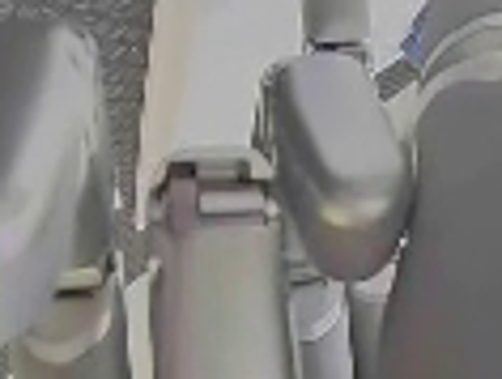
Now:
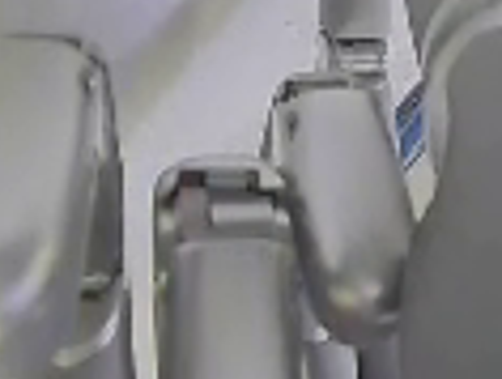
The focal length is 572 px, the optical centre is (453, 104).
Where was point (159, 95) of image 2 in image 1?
out of view
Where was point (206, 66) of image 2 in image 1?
out of view
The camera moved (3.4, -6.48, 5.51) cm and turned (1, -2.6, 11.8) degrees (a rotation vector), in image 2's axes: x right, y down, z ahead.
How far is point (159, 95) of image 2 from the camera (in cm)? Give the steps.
Match in image 1: out of view, so can't triangulate
Depth by eye ~ 11.5 cm
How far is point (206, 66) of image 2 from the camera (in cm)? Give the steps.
Match in image 1: out of view, so can't triangulate
Depth by eye ~ 12.5 cm
